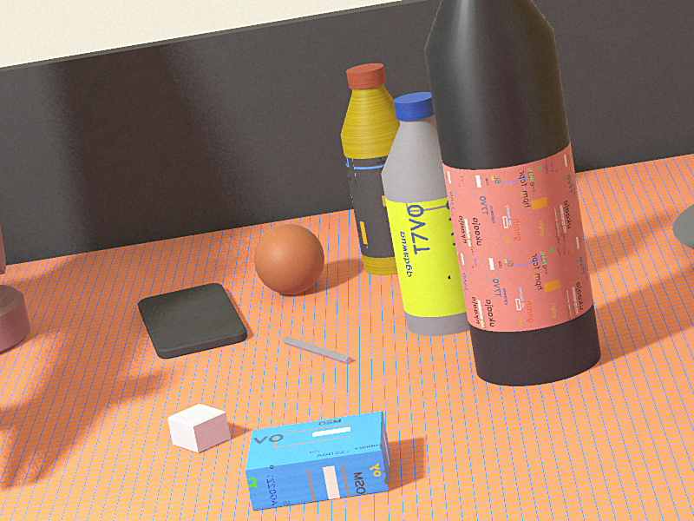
Quick check: width of the box near x=317, y=461 in m? Digits only.
0.09

what depth is the driver bit at
Give it in m. Digits only.
1.70

